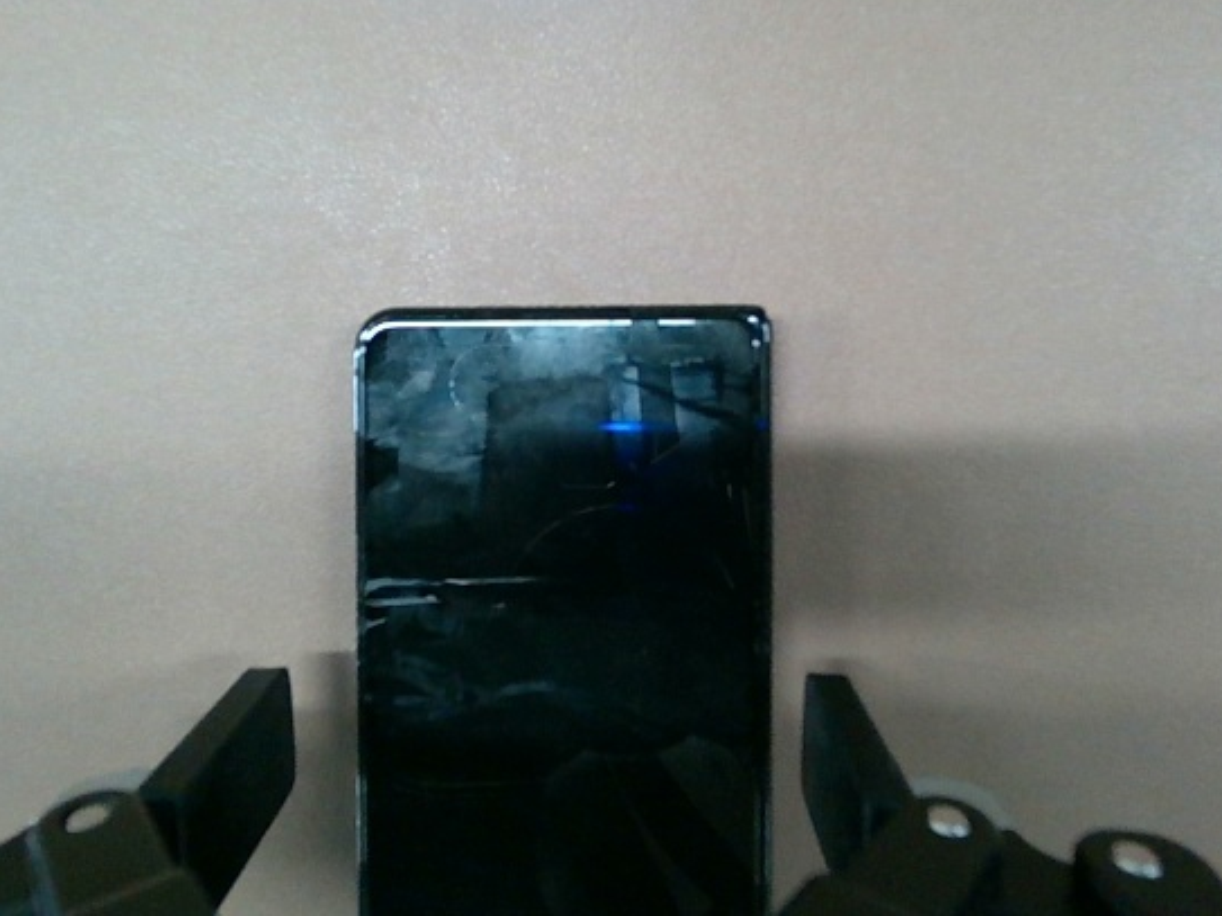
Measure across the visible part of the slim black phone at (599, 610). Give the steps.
Real size ~ 7.0 cm
Opposite edges: (359, 612), (771, 610)
Size in the image = sqrt((771 - 359)**2 + (612 - 610)**2) = 412 px
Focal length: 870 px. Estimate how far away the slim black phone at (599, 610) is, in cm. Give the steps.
Distance from the camera = focal length * real size / size in the image = 870 * 7.0 / 412 = 14.8 cm
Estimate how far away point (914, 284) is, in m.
0.157
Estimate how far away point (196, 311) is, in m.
0.161
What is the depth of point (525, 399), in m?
0.147
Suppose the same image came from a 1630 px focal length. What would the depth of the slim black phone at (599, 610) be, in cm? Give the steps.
Distance from the camera = focal length * real size / size in the image = 1630 * 7.0 / 412 = 27.7 cm
